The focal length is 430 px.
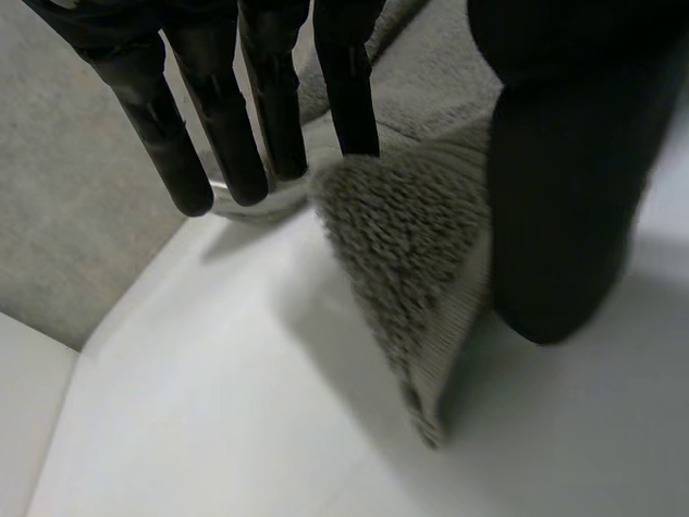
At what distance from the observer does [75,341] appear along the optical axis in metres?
0.577

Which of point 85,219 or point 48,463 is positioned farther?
point 85,219

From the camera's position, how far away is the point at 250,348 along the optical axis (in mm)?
294

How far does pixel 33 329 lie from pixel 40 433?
0.591 feet

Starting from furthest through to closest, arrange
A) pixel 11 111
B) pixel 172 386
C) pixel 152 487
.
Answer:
pixel 11 111, pixel 172 386, pixel 152 487

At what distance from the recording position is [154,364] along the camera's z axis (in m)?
0.375

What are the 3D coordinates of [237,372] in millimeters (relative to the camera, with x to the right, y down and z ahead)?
(-71, 77, 285)

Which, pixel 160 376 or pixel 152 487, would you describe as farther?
pixel 160 376

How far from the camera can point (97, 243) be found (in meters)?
0.562

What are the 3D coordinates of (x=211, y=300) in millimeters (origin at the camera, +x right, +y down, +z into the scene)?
(-119, 38, 384)

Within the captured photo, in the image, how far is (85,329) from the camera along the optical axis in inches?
22.88

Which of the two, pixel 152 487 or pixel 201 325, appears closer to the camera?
pixel 152 487

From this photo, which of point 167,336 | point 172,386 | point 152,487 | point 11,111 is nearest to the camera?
point 152,487

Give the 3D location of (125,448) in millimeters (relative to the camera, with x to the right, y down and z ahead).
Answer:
(-160, 140, 309)

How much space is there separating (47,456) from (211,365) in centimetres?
22.4

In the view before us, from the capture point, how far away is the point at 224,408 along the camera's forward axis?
0.880 ft

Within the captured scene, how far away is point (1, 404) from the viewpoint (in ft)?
1.356

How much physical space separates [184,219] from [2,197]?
0.208 meters

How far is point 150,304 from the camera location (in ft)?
1.594

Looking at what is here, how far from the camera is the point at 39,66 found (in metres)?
0.495

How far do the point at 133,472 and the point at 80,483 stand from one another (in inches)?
2.97

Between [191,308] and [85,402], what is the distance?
148mm
